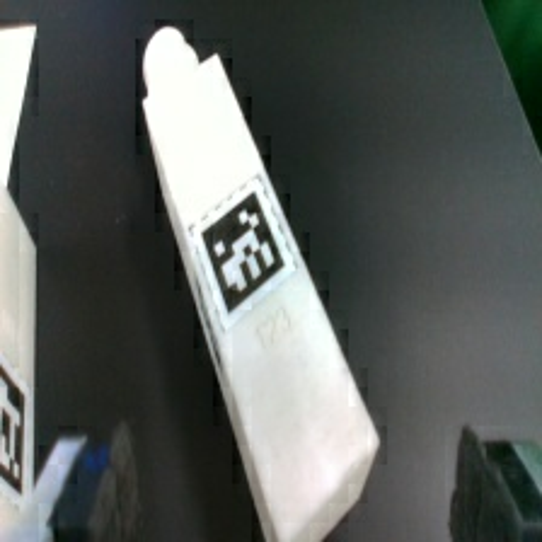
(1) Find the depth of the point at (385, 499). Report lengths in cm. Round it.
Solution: 13 centimeters
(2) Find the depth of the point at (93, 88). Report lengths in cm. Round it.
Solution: 19 centimeters
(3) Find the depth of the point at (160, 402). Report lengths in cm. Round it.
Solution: 14 centimeters
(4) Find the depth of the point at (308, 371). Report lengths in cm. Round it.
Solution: 11 centimeters
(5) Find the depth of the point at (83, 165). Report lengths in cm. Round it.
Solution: 17 centimeters
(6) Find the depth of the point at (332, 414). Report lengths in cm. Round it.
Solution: 10 centimeters
